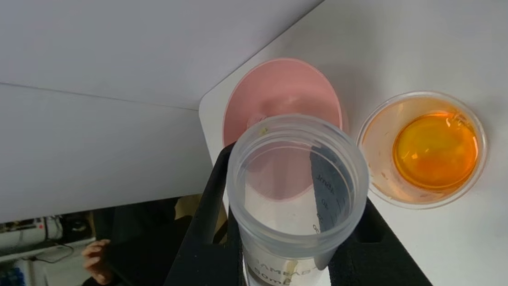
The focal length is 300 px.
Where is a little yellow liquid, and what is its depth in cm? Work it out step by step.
Pixel: (435, 144)
Endpoints: (435, 113), (435, 189)
Size in pixels = 189 − 113 = 76 px
Actual size ≈ 7.3 cm
Distance from the camera = focal length × actual size ÷ size in pixels = 300 × 7.3 ÷ 76 = 28.8 cm
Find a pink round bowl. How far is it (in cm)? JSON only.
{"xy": [285, 88], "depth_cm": 34.6}
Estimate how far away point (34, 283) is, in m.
2.100
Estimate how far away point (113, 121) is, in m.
0.443
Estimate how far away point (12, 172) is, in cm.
47.0
